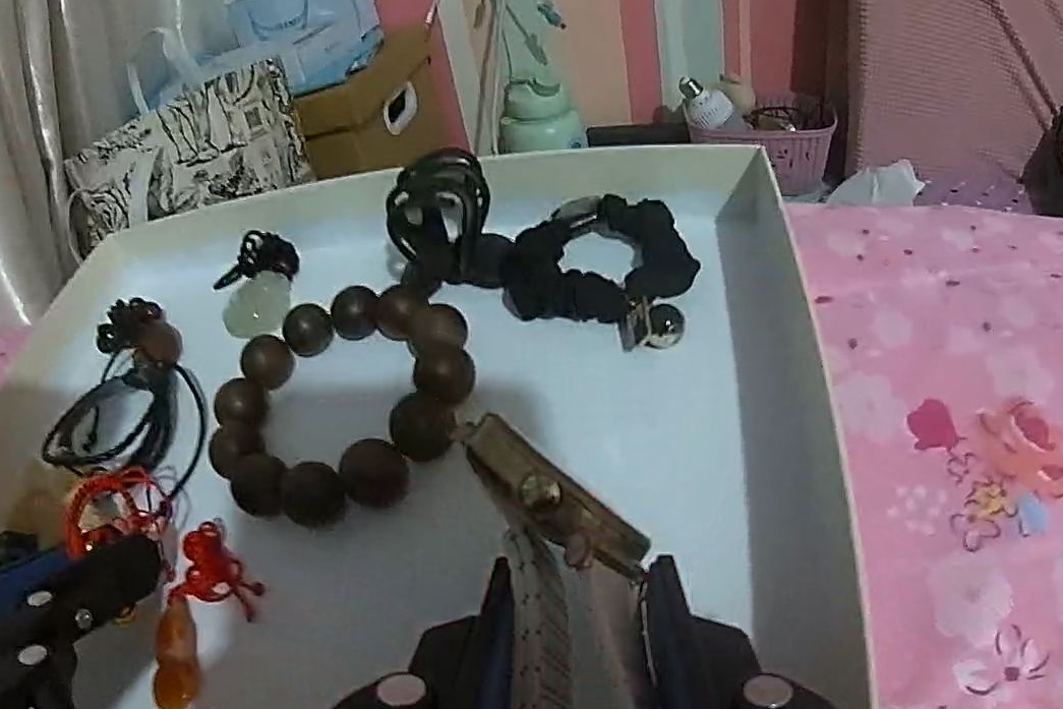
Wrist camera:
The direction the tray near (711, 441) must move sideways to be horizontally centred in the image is left.
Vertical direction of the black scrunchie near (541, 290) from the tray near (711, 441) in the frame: up
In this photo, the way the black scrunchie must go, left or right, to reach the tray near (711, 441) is right.
